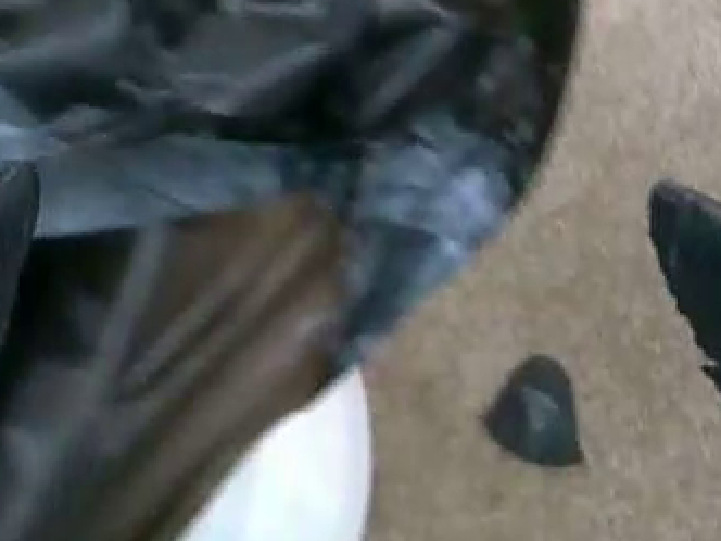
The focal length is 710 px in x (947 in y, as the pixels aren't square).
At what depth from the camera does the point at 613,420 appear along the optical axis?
35.5 cm

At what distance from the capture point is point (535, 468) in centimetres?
35.7

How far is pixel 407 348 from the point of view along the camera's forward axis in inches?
15.87

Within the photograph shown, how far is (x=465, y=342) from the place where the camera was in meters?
0.392

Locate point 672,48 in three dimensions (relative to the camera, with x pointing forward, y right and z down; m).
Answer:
(0.420, 0.175, -0.095)

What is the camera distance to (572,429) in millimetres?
359

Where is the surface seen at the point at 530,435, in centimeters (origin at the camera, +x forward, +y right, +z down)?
(36.3, 8.0, 5.8)

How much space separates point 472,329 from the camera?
0.394 metres

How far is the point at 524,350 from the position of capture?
380 mm

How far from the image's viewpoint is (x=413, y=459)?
37.7 cm

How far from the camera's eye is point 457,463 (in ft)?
1.211
